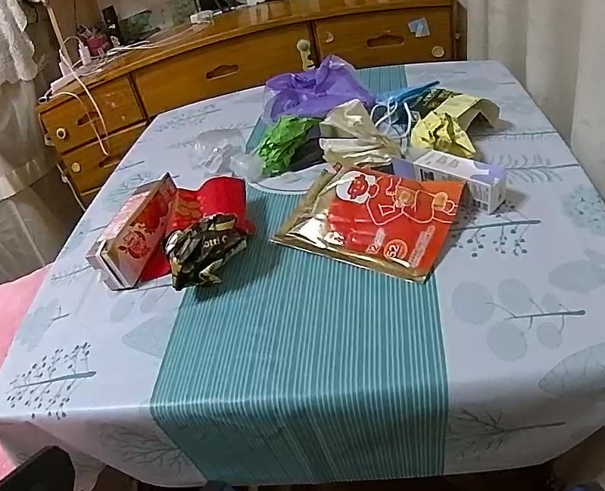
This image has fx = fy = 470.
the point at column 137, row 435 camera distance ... 353 mm
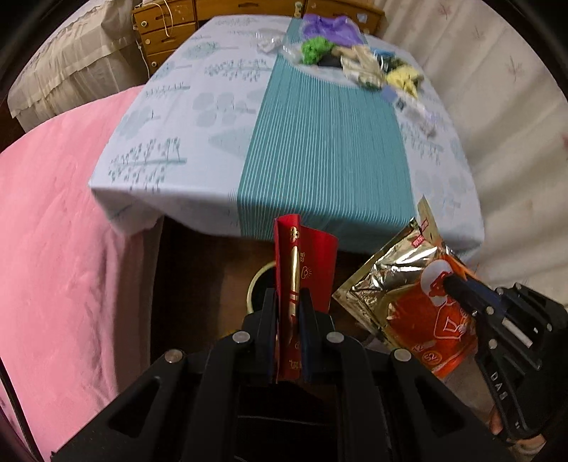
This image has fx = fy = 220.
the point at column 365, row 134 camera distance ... 279 mm
